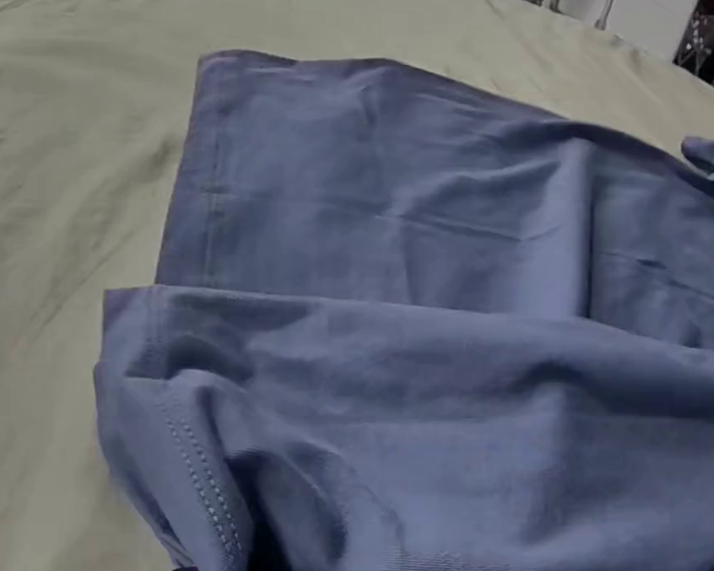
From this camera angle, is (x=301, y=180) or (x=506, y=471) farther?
(x=301, y=180)

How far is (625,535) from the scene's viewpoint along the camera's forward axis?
12.6cm

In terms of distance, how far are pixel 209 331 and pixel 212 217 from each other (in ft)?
0.21

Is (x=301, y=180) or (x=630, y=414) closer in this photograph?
(x=630, y=414)

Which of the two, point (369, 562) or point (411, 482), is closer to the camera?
point (369, 562)

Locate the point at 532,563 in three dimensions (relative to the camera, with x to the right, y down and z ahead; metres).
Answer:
(0.052, 0.071, 0.113)

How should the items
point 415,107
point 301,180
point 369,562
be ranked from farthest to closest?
point 415,107, point 301,180, point 369,562

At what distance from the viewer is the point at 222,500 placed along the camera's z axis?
9.2cm

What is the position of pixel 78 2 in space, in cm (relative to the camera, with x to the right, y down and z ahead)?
(-25.5, -30.6, 38.6)

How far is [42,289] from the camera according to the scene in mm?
145

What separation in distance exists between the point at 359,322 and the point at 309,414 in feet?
0.11

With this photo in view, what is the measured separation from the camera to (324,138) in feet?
0.79

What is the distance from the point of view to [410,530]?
114 mm

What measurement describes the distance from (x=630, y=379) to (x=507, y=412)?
0.05m

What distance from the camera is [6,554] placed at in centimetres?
8.6

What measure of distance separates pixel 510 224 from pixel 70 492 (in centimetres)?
21.3

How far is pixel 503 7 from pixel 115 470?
813 mm

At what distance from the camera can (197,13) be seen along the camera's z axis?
37.7 centimetres

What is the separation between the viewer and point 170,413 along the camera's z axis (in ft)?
0.34

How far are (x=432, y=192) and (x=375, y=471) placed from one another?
0.471 ft

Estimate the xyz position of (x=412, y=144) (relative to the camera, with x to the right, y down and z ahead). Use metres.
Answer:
(0.032, -0.075, 0.257)

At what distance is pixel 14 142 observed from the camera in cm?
20.2

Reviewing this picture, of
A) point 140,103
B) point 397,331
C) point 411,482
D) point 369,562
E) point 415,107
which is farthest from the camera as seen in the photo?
point 415,107
